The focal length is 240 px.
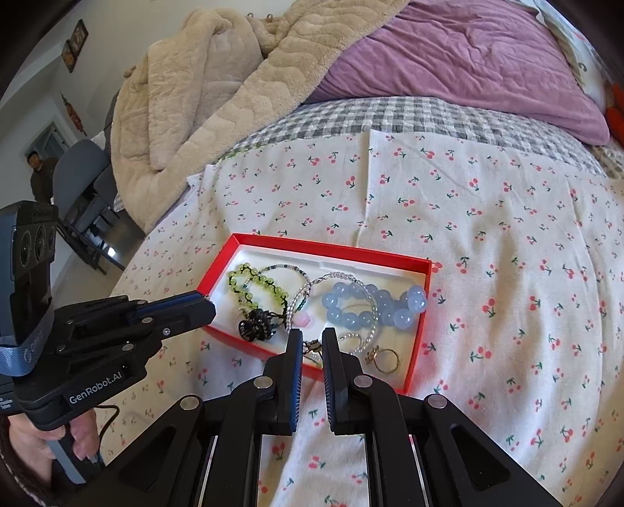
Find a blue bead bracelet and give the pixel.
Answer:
[351, 307]

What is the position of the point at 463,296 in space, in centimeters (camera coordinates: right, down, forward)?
(13.0, 1.9, 17.8)

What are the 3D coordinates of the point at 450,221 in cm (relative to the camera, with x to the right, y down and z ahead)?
(14.0, -5.4, 21.3)

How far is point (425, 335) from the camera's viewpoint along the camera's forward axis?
0.175 metres

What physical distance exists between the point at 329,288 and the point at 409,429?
12.9 centimetres

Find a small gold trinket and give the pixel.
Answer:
[312,346]

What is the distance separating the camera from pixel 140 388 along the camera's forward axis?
219mm

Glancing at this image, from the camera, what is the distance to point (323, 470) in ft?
0.445

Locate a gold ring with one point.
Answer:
[385,358]

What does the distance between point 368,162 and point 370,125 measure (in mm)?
92

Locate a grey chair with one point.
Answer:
(78, 164)

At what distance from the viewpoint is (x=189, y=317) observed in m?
0.136

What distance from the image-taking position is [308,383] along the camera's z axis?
0.179m

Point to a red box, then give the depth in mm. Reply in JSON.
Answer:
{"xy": [332, 249], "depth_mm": 185}

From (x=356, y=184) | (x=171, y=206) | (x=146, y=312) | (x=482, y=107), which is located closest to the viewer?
(x=146, y=312)

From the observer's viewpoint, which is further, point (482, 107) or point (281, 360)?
point (482, 107)

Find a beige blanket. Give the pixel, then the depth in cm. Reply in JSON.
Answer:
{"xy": [218, 90], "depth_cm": 53.0}

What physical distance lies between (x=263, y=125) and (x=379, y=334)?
46.9cm

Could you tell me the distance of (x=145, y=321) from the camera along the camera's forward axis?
11.2 cm

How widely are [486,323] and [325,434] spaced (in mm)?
156

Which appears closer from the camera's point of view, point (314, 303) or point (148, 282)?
point (314, 303)

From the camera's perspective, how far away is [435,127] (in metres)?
0.262

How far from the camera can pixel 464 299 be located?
0.176 m
